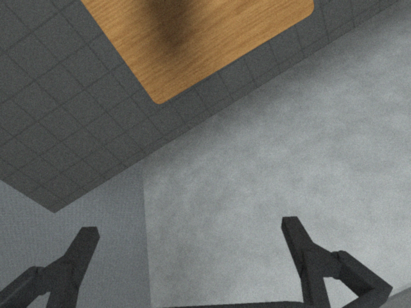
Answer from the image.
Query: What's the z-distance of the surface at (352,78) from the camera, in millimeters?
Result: Approx. 740 millimeters.
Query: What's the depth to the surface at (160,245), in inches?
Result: Approx. 26.6 inches.
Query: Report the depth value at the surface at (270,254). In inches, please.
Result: Approx. 20.6 inches.
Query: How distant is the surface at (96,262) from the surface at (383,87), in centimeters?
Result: Approx. 175.9 centimeters.
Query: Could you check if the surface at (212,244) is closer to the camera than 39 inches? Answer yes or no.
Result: Yes.
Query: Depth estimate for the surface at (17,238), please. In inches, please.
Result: Approx. 56.3 inches.
